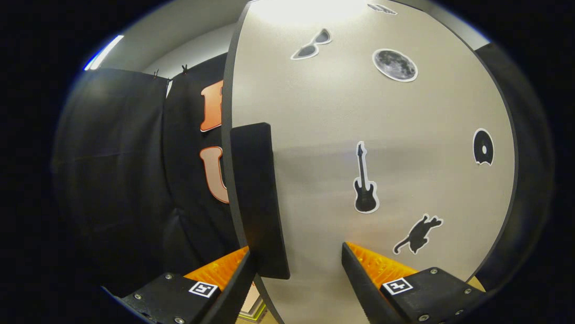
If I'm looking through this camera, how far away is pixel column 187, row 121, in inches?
26.9 in
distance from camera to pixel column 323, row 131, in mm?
141 mm
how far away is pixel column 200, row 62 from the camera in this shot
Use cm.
69.2 cm
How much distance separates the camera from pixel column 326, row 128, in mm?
141 mm
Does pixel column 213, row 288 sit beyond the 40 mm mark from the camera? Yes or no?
Yes
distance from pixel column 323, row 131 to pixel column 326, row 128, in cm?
0.4 cm
